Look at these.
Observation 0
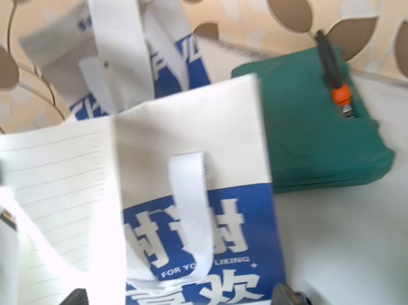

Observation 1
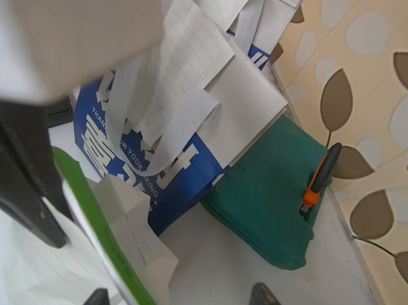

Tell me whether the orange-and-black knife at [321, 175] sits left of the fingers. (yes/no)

no

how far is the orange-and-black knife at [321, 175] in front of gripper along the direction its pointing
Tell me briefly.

Roughly 29.1 centimeters.

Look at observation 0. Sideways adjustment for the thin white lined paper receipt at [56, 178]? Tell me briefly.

I'd say 6.3 centimeters to the left.

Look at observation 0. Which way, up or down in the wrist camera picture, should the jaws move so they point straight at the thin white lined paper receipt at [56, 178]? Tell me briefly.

Head up to aim at the thin white lined paper receipt at [56, 178].

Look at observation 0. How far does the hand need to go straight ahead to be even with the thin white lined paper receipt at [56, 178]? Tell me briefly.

4.7 centimeters ahead.

